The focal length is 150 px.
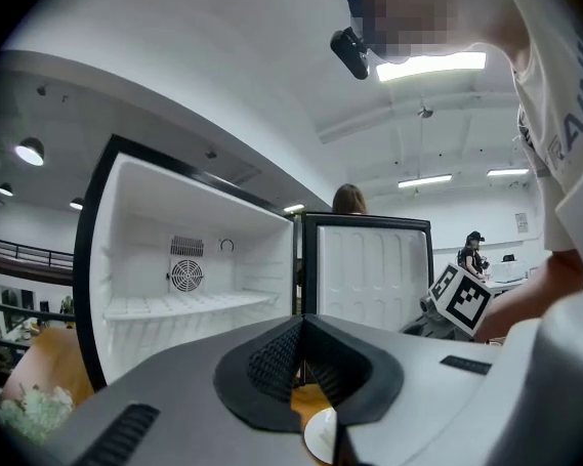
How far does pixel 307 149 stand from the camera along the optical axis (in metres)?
2.401

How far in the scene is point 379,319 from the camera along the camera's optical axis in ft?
1.121

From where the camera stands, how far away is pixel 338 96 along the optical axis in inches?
78.41

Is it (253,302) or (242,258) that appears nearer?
(253,302)

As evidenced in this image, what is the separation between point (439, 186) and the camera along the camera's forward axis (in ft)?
9.658

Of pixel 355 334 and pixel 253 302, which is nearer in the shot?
pixel 355 334

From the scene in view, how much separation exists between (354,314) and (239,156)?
5.454 ft

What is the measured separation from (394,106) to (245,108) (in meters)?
2.298

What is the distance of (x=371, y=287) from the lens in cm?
36.0

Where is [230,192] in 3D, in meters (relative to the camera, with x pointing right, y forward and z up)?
(-0.109, 0.263, 0.073)

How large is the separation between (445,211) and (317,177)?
353.5 cm

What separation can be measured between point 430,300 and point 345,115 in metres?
3.174

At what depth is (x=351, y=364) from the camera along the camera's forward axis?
5.7cm

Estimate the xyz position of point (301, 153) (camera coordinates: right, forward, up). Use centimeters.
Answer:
(14.6, 223.4, 122.9)

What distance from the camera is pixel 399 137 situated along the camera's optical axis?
238.6 centimetres

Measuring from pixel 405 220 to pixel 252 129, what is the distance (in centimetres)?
164.8

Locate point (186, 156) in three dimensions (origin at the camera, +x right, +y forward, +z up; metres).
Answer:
(-1.943, 2.447, 1.430)

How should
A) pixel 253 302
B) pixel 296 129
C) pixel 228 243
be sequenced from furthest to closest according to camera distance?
1. pixel 296 129
2. pixel 228 243
3. pixel 253 302

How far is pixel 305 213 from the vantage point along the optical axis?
39.4cm

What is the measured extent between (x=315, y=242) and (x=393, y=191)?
479.1 cm

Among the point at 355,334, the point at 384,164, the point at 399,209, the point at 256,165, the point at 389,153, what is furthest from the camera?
the point at 399,209

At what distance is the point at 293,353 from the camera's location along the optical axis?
0.086 meters

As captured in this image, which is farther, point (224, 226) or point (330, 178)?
point (330, 178)
